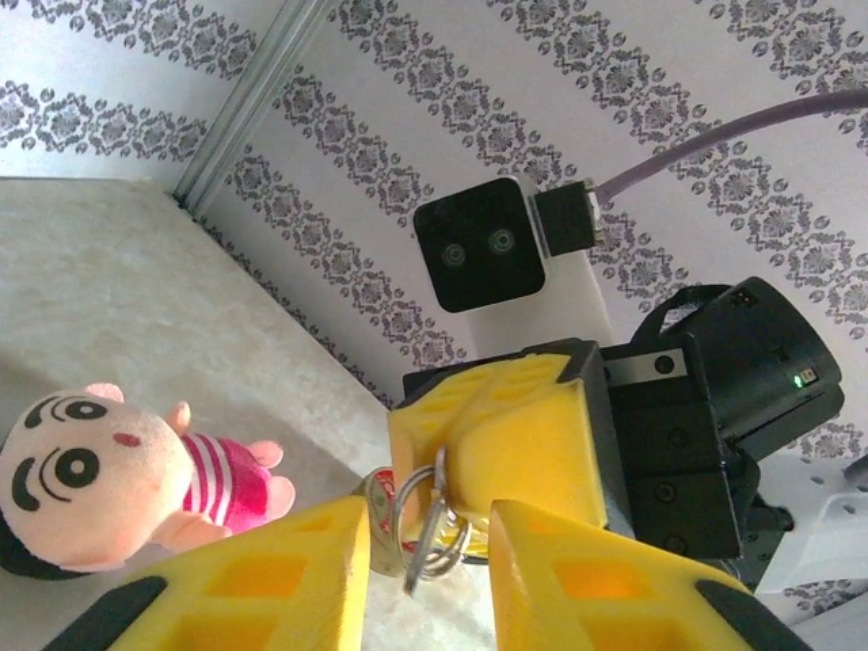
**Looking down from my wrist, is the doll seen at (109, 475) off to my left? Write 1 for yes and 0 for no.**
1

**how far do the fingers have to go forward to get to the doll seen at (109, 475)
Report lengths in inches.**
Depth-wise, along the approach, the doll seen at (109, 475) lies in front of the fingers by 6.2 inches.

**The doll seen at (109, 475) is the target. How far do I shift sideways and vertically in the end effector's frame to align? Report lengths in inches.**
The in-plane displacement from the gripper axis to the doll seen at (109, 475) amounts to 7.0 inches to the left and 5.1 inches down.

